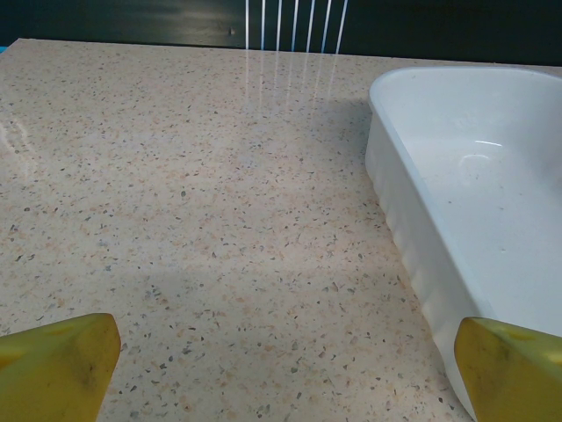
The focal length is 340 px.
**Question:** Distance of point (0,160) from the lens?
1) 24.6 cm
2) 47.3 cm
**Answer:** 1) 24.6 cm

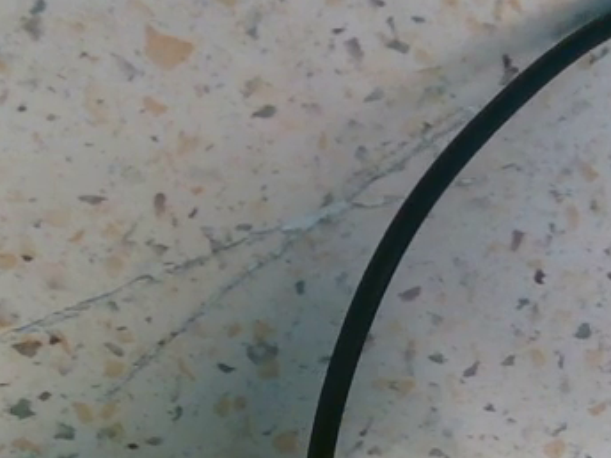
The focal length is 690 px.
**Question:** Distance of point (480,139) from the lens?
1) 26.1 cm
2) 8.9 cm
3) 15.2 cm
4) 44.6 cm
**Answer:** 2) 8.9 cm

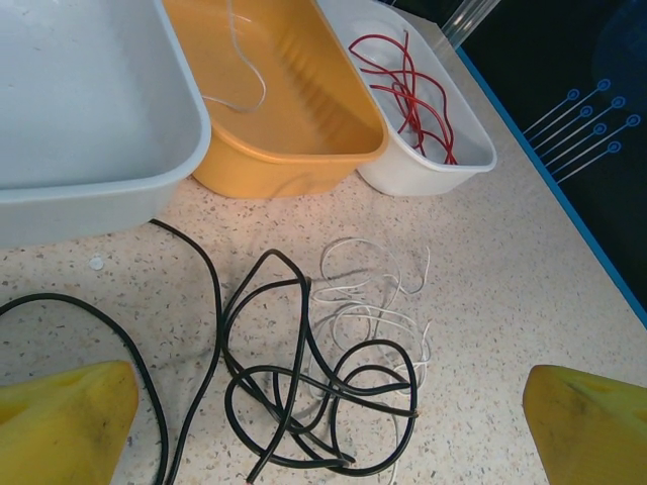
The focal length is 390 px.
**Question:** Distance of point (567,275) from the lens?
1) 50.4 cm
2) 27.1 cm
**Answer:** 1) 50.4 cm

